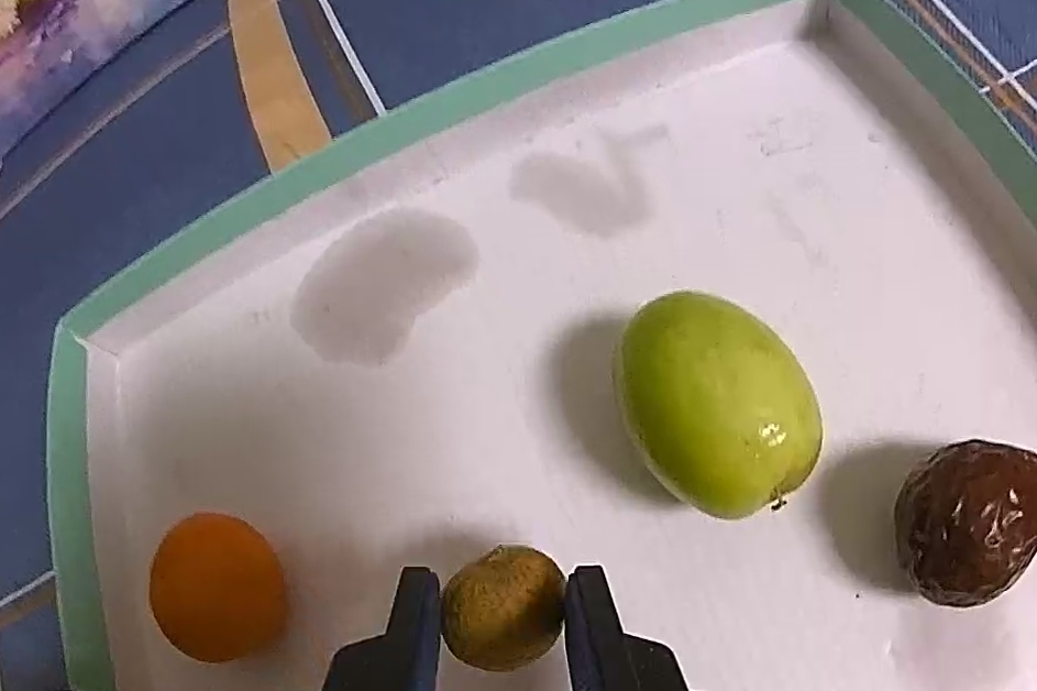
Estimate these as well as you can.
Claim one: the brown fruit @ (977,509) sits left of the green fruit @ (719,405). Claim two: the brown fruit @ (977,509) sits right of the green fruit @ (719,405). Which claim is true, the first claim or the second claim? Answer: the second claim
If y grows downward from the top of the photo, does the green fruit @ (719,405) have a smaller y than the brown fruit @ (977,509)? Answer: yes
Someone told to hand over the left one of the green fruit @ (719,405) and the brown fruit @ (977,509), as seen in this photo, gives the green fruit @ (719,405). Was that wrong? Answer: no
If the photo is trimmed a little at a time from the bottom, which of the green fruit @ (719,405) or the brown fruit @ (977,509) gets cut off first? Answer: the brown fruit
